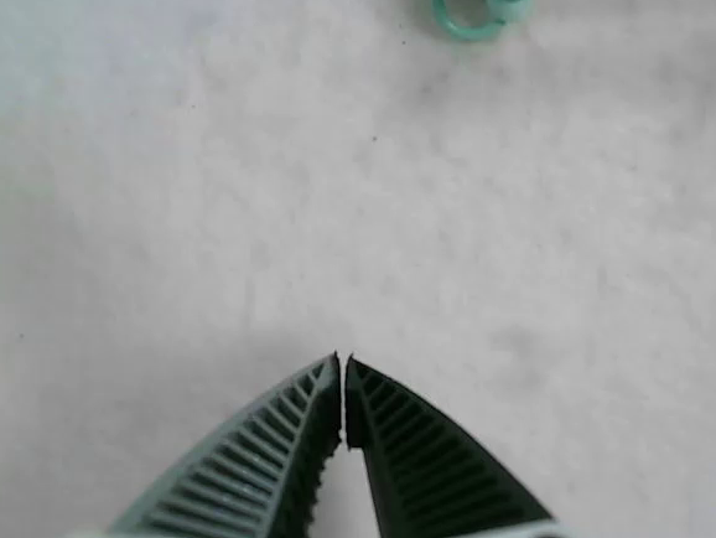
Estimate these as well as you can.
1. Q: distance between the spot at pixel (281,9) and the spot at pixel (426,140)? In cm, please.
approx 7.7 cm
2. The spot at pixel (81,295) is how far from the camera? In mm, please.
The depth is 205 mm.
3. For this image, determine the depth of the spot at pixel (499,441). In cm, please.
It's about 18.3 cm away.
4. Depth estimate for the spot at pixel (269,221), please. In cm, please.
20.3 cm, roughly.
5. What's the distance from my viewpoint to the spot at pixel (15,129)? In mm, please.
Roughly 221 mm from the viewpoint.
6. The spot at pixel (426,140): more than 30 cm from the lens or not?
No.
